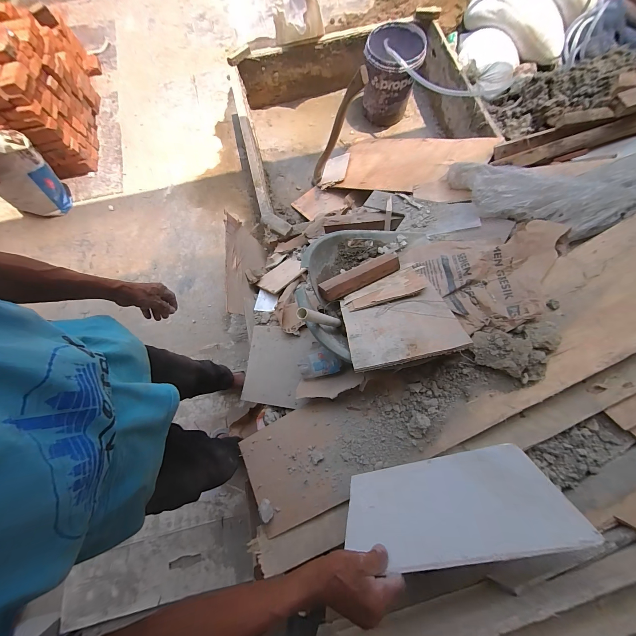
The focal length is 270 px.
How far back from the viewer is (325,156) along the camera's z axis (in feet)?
4.613

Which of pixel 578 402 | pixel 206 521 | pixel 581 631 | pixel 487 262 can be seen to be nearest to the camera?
pixel 581 631

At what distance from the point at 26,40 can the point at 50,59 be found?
0.334ft

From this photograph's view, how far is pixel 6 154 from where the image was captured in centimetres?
131.5

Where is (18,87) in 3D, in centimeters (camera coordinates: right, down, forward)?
(-140.1, -108.1, 126.9)

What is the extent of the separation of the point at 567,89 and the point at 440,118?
62.5 centimetres

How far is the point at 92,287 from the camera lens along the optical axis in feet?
1.639

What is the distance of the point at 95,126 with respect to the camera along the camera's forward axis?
1.758 meters

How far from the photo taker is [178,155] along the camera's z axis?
5.797 feet

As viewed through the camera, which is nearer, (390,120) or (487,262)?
(487,262)

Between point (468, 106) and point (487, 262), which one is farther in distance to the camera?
point (468, 106)

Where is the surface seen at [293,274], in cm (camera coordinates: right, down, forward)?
(-9.8, -17.1, 106.5)

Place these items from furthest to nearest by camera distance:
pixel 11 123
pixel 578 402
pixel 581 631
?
pixel 11 123 → pixel 578 402 → pixel 581 631

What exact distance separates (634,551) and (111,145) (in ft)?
8.746

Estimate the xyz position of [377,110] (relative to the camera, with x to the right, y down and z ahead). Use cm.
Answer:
(35.3, -123.1, 160.7)

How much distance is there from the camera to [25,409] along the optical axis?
22.1cm

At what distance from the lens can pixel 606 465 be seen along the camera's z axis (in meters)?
0.570

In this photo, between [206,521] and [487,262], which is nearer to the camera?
[487,262]

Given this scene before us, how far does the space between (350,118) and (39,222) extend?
2.001 m

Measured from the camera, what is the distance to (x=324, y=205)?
1.520 meters

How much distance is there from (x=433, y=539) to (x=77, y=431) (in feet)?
1.575

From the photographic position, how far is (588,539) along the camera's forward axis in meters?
0.334

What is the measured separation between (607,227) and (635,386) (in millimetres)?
395
